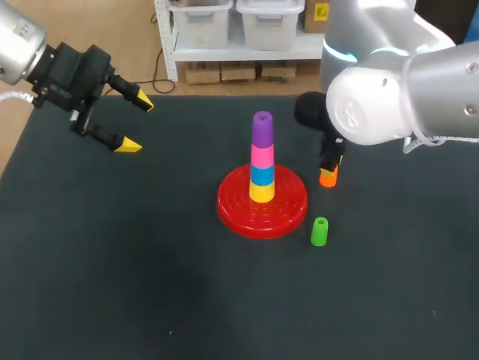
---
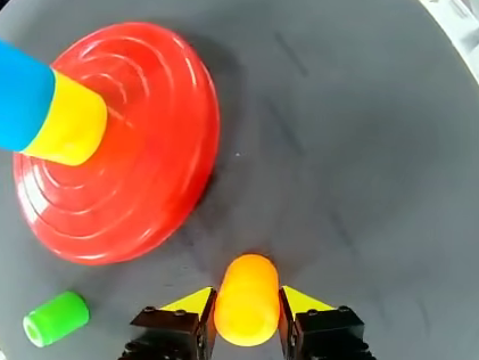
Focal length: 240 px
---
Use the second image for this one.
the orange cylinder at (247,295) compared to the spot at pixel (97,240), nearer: The orange cylinder at (247,295).
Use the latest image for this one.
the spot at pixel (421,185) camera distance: 13cm.
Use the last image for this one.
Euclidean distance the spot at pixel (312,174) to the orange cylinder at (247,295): 8cm.
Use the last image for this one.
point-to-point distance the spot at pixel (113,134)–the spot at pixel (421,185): 20cm.
